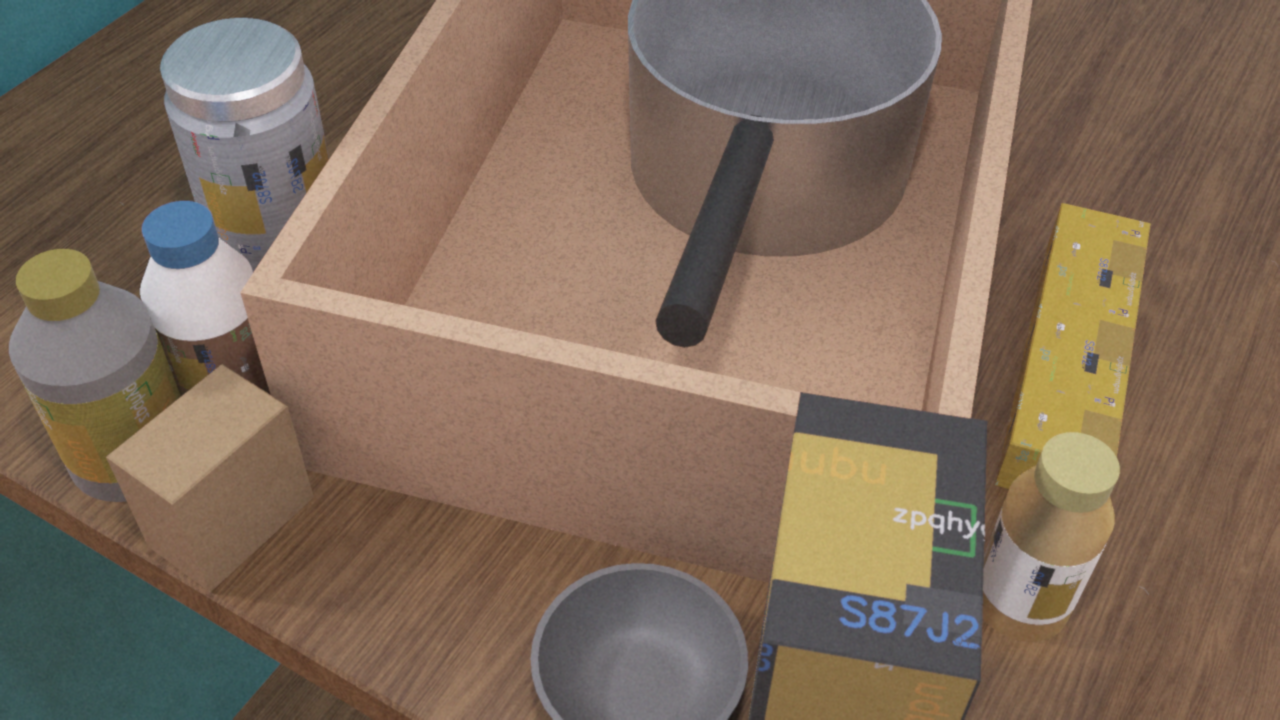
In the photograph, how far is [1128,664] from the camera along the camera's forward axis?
1.480 metres

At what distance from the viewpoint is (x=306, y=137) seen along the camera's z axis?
62.6 cm

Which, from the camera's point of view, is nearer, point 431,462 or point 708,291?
point 708,291

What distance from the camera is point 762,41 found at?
2.709ft

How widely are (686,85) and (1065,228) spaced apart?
0.827 ft

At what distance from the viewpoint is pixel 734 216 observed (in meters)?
0.600

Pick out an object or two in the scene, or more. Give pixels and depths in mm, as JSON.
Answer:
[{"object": "jar", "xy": [244, 127], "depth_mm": 601}, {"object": "bowl", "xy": [639, 648], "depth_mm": 576}]

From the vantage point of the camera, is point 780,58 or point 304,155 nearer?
point 304,155

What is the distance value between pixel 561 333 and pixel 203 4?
39.3cm

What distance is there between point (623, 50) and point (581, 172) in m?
0.123

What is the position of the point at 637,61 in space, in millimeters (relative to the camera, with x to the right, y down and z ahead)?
(-1, -158, 706)

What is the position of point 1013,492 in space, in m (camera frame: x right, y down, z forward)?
(0.153, 0.054, 0.547)

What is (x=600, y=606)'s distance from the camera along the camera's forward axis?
57.7 cm

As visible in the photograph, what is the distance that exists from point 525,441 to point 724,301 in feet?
0.599

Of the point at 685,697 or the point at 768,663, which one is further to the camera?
the point at 685,697

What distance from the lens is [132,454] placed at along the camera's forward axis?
560 mm

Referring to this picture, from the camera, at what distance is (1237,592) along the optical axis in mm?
1544

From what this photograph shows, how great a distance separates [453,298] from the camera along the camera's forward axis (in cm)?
71.5
